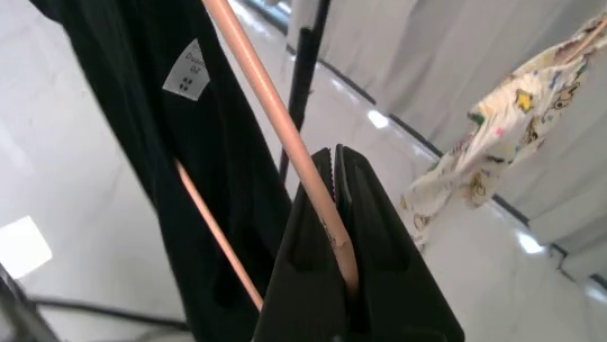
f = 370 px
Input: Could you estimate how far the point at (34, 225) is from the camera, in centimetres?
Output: 111.5
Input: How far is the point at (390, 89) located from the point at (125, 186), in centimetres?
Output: 111.4
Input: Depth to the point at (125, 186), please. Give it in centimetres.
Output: 125.2
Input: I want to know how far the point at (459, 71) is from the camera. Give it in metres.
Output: 1.356
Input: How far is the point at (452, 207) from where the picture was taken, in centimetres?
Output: 144.9
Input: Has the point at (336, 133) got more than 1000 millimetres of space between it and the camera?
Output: yes
